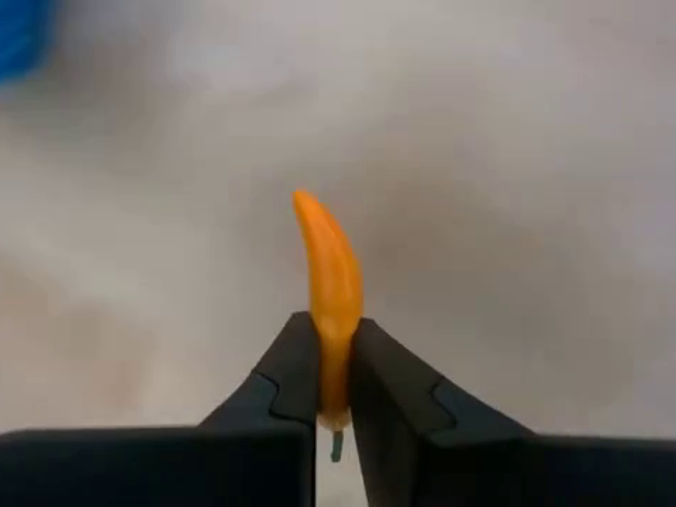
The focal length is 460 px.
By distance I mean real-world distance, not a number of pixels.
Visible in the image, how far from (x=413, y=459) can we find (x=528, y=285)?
0.092m

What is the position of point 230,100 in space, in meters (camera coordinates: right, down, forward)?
(-0.034, -0.048, 0.141)

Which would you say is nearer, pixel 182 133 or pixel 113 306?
pixel 182 133

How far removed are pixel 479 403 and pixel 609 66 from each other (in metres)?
0.101

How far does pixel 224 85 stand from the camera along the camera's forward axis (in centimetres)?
14.0

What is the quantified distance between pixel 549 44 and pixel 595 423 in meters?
0.114

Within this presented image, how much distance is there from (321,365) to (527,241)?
0.257 feet

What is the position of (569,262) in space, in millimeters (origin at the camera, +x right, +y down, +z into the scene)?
(67, 3, 138)

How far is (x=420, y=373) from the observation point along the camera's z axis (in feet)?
0.251

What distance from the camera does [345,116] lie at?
5.38 inches

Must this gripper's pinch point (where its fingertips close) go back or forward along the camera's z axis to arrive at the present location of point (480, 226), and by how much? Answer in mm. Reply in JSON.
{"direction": "forward", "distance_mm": 29}

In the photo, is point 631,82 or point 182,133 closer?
point 631,82

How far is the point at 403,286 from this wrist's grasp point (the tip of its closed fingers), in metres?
0.044

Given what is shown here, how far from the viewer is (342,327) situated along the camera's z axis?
0.096 metres

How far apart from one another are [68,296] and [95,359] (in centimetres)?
2.9

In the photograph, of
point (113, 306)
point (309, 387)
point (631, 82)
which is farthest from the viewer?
point (113, 306)

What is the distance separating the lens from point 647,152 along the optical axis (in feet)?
0.415

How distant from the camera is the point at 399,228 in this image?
0.143m

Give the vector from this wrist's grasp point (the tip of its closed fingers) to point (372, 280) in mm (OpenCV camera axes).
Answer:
(10, -10, 40)

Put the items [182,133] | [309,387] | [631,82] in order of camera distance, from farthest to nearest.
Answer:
[182,133] > [631,82] > [309,387]

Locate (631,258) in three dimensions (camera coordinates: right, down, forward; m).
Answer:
(0.082, 0.001, 0.135)

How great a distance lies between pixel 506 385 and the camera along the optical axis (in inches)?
5.98

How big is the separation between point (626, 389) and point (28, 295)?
21.9 cm

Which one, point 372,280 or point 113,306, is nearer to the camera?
point 372,280

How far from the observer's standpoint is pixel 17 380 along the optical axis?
192 mm

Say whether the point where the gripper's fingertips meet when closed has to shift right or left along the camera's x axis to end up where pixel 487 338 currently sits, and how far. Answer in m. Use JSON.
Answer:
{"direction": "right", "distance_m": 0.046}

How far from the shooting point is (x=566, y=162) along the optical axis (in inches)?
5.13
